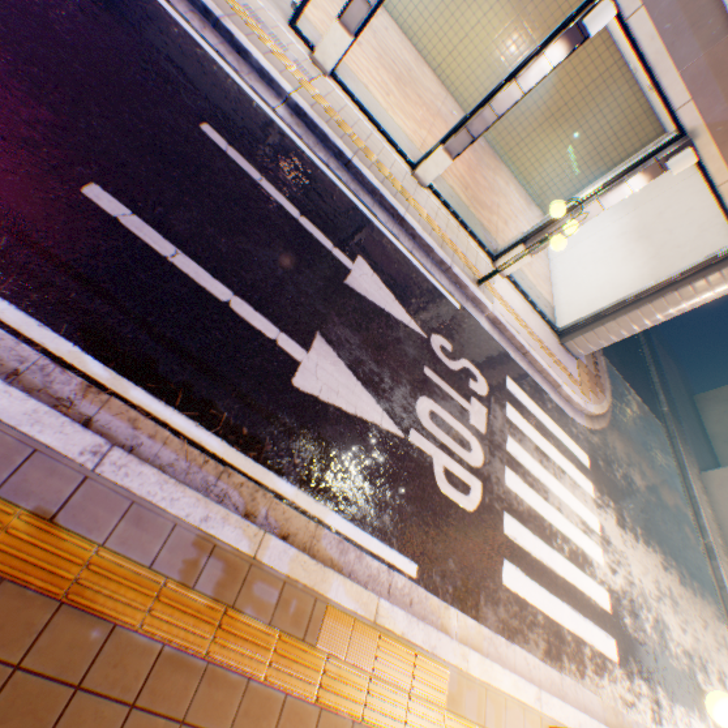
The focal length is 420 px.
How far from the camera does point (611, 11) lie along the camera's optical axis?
6.12 metres

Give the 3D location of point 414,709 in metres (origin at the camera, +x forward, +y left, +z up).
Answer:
(3.82, -0.47, -3.14)

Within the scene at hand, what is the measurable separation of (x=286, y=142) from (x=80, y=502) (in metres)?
5.88

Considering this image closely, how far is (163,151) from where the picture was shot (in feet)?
16.2

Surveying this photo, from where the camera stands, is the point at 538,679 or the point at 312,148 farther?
the point at 312,148

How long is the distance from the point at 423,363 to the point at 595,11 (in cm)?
605

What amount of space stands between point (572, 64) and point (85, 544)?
654 inches

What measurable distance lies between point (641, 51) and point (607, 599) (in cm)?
951

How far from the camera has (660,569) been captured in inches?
380

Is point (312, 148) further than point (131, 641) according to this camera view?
Yes

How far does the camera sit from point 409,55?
12842mm

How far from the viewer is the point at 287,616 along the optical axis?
345 centimetres

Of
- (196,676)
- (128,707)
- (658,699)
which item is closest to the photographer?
(128,707)

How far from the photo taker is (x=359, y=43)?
1028 centimetres

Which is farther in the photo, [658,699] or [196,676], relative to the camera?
[658,699]

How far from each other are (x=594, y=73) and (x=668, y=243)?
6.60 meters

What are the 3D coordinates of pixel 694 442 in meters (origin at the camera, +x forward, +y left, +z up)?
(17.64, -14.52, -3.45)

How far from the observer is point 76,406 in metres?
3.28

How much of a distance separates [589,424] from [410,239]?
671 centimetres

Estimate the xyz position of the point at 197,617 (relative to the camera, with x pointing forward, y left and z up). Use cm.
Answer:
(304, 117, -180)

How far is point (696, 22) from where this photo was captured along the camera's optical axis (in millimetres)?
6218

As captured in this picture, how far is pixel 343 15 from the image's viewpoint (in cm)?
742

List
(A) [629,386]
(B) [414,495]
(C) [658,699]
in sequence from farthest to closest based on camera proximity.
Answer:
(A) [629,386] → (C) [658,699] → (B) [414,495]
